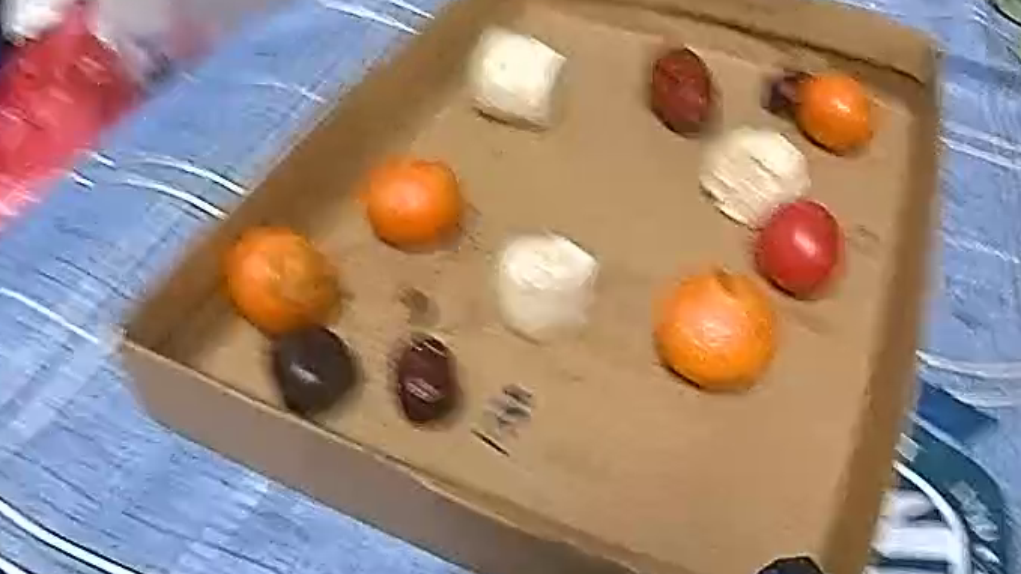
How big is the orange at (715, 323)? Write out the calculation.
True span ≈ 3.4 cm
Edge pixels: (715, 269), (715, 388)
Apparent span = 388 − 269 = 119 px
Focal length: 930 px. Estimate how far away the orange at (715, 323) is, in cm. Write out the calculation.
Distance from the camera = focal length × true span ÷ apparent span = 930 × 3.4 ÷ 119 = 26.6 cm
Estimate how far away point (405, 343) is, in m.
0.269
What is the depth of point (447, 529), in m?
0.218
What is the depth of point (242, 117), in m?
0.374
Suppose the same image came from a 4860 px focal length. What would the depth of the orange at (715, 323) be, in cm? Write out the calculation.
Distance from the camera = focal length × true span ÷ apparent span = 4860 × 3.4 ÷ 119 = 138.9 cm
